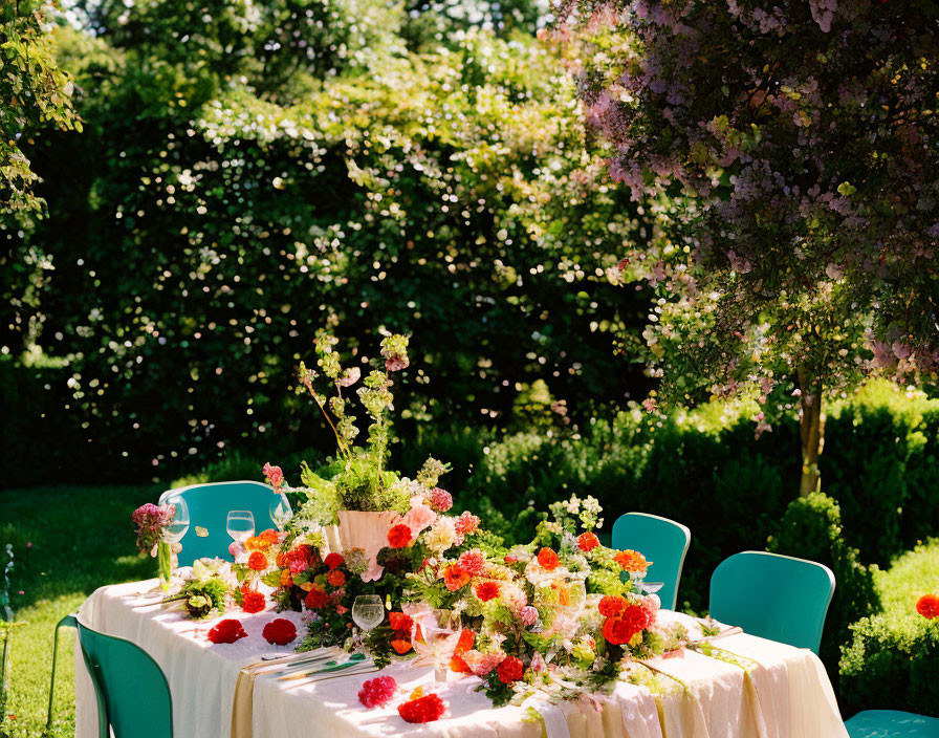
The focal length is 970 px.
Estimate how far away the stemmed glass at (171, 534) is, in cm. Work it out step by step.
Edges: (172, 492), (166, 589)
Real size ~ 34.1 cm
Apparent size = sqrt((172 - 166)**2 + (589 - 492)**2) = 97 px
Distance = focal length * real size / apparent size = 970 * 34.1 / 97 = 341.0 cm
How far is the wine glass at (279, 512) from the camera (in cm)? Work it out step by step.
Edges: (274, 494), (286, 524)
Real size ~ 11.6 cm
Apparent size = sqrt((286 - 274)**2 + (524 - 494)**2) = 32 px
Distance = focal length * real size / apparent size = 970 * 11.6 / 32 = 351.6 cm
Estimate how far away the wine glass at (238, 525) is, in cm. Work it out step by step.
Edges: (240, 510), (240, 544)
Real size ~ 12.1 cm
Apparent size = 544 - 510 = 34 px
Distance = focal length * real size / apparent size = 970 * 12.1 / 34 = 345.2 cm
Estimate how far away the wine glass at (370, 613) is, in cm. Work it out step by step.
Edges: (368, 594), (368, 632)
Real size ~ 10.5 cm
Apparent size = 632 - 594 = 38 px
Distance = focal length * real size / apparent size = 970 * 10.5 / 38 = 268.0 cm
